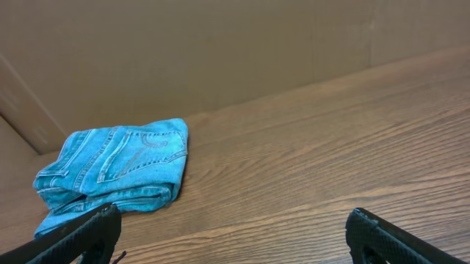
how far is the back pocket seen at (147, 149) off the gripper centerline, left or right?
6.1 inches left
how far is the denim seen at (118, 166) off the gripper centerline, left or right?
7.7 inches left
Along the tool's pointing axis, how far past the tip is the back pocket seen at (147, 149)?
Approximately 11.6 inches
fingertips to the denim seen at (118, 166), forward component along the gripper's pointing direction only?
Approximately 10.3 inches
